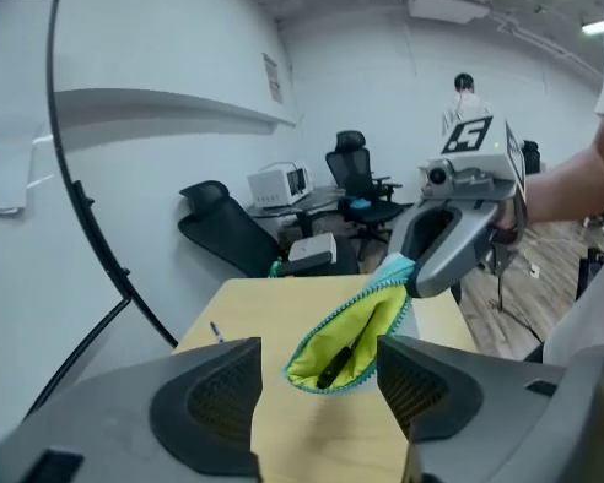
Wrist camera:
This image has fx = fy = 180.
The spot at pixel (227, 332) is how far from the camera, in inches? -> The depth is 14.8 inches.
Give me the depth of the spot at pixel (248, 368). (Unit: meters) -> 0.073 meters from the camera.
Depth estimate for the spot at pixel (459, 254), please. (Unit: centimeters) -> It's 10.6 centimeters away.
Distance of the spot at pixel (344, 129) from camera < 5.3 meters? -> Yes.
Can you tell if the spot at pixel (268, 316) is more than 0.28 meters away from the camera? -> Yes.
